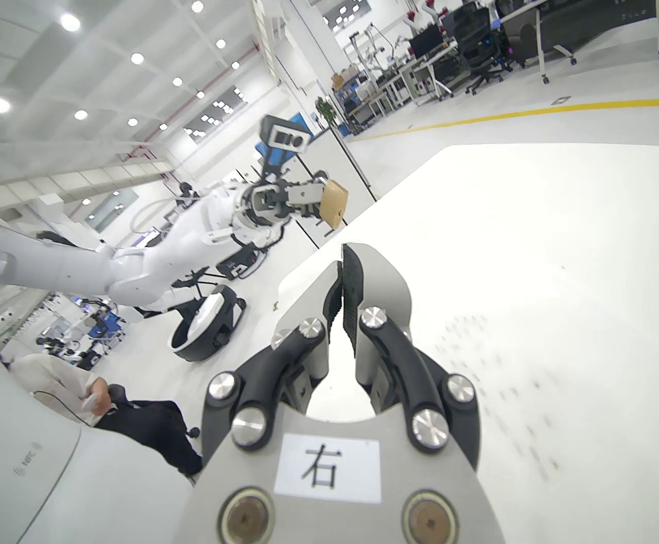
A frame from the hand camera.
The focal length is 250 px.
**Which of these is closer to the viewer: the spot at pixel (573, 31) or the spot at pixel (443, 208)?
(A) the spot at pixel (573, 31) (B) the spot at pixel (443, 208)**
B

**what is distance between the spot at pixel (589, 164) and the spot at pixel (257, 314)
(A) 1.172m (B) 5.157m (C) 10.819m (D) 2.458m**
D

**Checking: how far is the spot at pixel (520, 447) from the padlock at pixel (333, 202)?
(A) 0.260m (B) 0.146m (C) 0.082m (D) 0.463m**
A

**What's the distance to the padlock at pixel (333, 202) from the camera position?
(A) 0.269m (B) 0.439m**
A

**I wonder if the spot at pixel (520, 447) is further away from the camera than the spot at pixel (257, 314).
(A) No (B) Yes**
A

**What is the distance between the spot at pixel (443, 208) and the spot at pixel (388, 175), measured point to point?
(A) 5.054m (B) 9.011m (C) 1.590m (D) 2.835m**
D

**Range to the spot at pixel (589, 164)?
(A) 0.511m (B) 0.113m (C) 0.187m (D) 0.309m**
D

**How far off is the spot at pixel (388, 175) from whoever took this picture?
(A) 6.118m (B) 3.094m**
B

